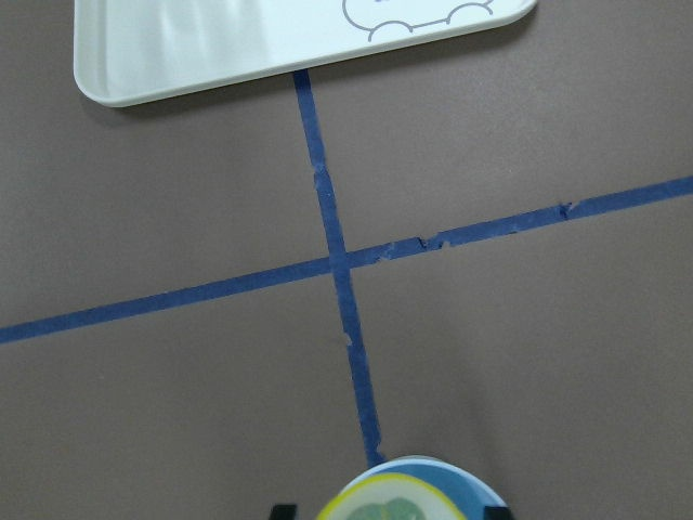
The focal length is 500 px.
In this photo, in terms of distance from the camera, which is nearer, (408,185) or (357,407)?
(357,407)

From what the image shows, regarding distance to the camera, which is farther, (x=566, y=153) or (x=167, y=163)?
(x=167, y=163)

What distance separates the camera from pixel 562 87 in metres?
0.29

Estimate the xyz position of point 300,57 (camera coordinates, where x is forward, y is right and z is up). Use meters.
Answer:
(0.320, -0.030, 0.128)

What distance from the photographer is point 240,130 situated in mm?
315

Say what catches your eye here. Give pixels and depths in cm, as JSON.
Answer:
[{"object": "tray", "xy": [218, 49], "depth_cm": 33.2}]

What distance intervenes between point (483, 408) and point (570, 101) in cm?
18.1

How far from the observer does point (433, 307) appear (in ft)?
0.90

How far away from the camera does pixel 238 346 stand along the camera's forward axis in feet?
0.93

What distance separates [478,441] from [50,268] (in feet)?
0.89

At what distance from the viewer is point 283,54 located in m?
0.32

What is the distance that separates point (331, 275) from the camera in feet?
0.94

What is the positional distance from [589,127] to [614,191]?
4.0 cm

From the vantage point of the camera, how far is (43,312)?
0.30 metres

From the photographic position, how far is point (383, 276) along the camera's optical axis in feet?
0.92

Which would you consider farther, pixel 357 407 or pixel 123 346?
pixel 123 346

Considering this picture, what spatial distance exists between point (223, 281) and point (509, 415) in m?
0.17

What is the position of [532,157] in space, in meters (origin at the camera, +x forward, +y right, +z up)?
(0.285, 0.105, 0.057)
